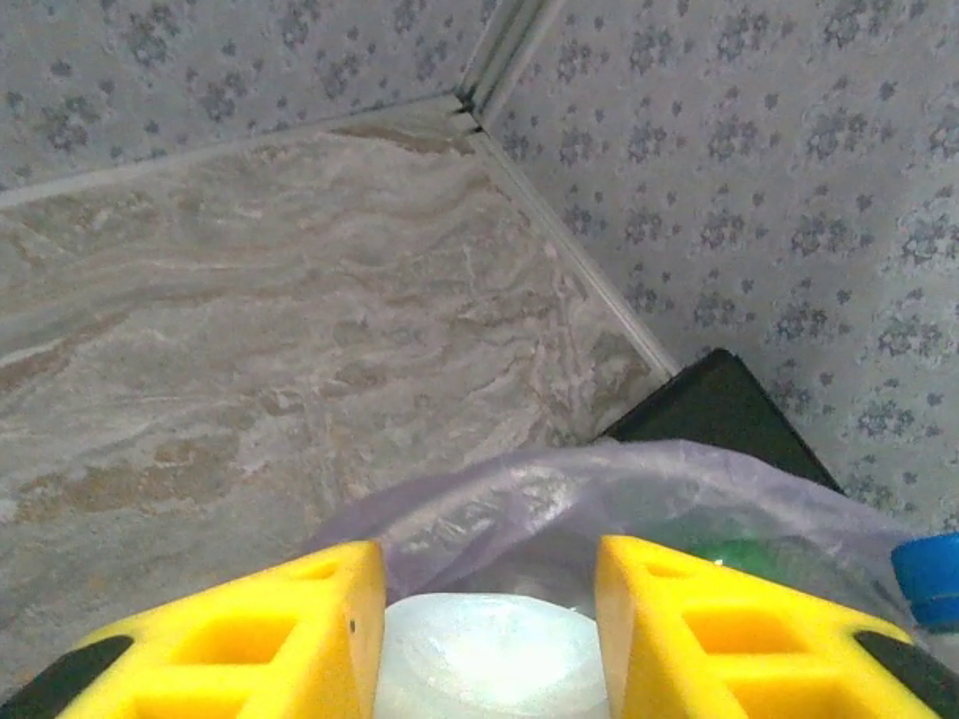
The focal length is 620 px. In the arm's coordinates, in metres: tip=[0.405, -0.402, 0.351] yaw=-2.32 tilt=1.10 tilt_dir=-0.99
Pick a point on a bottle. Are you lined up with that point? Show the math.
Bottle: pixel (934, 568)
Where the gripper would land if lowered vertically: (234, 705)
Error right in the picture ~ 0.150 m
Error up in the picture ~ 0.021 m
Picture right, in the arm's axes = (cos(yaw), sin(yaw)) = (cos(-2.32), sin(-2.32)) = (-0.681, -0.732)
Picture up, in the arm's axes = (-sin(yaw), cos(yaw)) = (0.732, -0.681)
Move = error right * picture right + error up * picture up = 0.150 * (-0.681, -0.732) + 0.021 * (0.732, -0.681) = (-0.087, -0.124) m
New position = tip + move = (0.405, -0.402) + (-0.087, -0.124) = (0.318, -0.526) m
Distance to move = sqrt((-0.087)**2 + (-0.124)**2) = 0.151 m
Lined up (within 0.02 m)? 0.151 >= 0.02, so no
